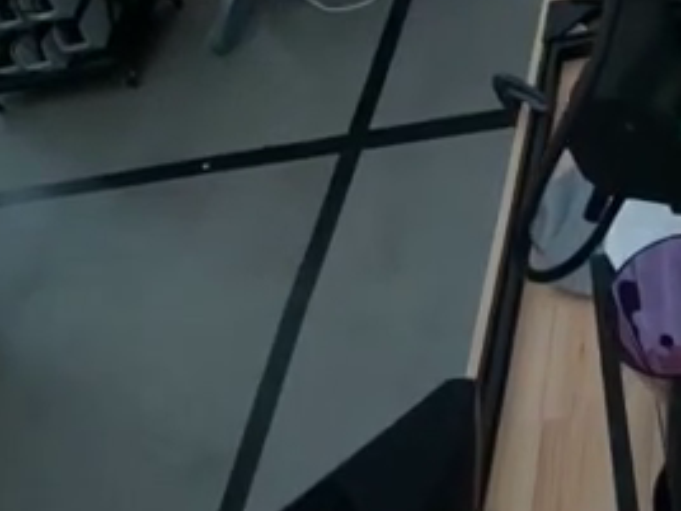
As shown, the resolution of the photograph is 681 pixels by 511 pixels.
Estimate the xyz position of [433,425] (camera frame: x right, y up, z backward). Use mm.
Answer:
(10, -18, -88)

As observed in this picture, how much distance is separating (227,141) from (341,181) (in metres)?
0.578

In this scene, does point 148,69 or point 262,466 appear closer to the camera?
point 262,466

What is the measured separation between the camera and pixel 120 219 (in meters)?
2.882

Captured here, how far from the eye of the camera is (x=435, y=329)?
6.260 ft

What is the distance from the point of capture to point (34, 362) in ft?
8.736

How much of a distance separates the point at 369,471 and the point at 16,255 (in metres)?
3.192

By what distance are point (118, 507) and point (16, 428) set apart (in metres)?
0.549

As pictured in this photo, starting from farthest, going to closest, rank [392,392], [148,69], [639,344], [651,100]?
1. [148,69]
2. [392,392]
3. [639,344]
4. [651,100]

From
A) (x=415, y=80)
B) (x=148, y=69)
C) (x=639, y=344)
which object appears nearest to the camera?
(x=639, y=344)

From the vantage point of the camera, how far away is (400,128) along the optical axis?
2.411 m

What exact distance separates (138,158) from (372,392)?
1.508 m

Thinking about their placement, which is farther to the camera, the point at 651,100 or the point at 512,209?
the point at 512,209

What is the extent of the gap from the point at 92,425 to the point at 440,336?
1035mm

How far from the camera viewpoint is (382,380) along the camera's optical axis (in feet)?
6.253

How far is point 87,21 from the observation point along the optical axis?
3.358 meters

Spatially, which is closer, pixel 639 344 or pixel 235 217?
pixel 639 344

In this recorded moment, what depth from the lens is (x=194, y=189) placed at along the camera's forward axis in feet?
9.078

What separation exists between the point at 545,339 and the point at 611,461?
0.146m

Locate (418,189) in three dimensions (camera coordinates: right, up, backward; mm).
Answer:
(213, 176, -2219)

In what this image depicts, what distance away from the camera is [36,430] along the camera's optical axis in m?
2.470

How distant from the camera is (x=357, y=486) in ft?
0.243

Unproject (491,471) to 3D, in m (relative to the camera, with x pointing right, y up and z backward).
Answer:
(0.121, -0.174, -0.647)
